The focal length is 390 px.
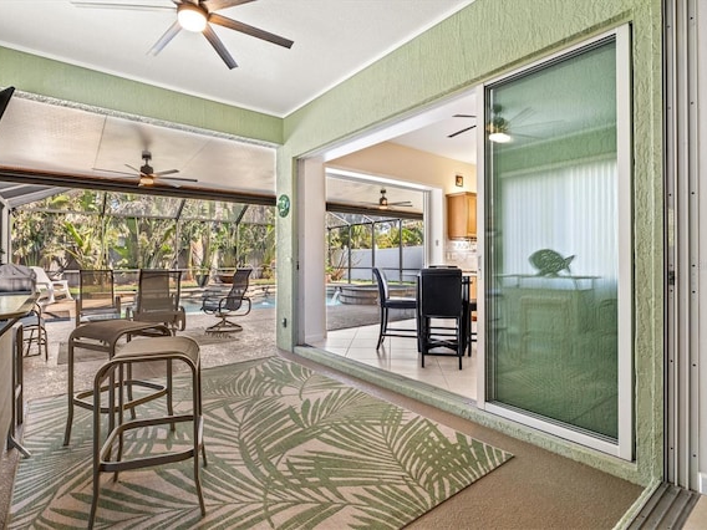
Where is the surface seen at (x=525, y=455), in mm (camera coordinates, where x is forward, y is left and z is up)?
(2142, -929, -1032)

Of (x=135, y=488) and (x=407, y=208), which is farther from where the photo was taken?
(x=407, y=208)

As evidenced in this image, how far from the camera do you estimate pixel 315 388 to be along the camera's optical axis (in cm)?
317

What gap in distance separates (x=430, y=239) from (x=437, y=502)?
524 centimetres

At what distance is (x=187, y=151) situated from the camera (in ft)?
19.0

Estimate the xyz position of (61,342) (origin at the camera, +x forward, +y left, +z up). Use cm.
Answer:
(480, 366, -97)

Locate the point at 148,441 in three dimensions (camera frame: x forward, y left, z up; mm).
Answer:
(2226, 1184, -1017)

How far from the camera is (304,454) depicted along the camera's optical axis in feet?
6.90

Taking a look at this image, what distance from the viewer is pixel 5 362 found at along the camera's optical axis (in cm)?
199

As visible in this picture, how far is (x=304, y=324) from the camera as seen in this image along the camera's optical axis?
463 cm

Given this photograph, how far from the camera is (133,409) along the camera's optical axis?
2.71 meters

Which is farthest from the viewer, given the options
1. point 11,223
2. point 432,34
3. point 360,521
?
point 11,223

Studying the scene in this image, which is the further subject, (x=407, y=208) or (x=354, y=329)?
(x=407, y=208)

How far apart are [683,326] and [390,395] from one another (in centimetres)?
190

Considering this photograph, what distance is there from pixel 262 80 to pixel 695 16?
3227 mm

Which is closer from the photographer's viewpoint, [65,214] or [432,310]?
[432,310]

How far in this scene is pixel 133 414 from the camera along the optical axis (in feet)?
8.60

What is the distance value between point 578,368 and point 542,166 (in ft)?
3.84

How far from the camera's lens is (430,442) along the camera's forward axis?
2276mm

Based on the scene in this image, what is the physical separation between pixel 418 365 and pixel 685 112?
271 centimetres

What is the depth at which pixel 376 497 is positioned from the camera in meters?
1.75

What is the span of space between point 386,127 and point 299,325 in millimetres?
2409

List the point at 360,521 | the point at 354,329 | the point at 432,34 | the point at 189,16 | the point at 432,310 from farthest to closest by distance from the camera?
the point at 354,329, the point at 432,310, the point at 432,34, the point at 189,16, the point at 360,521
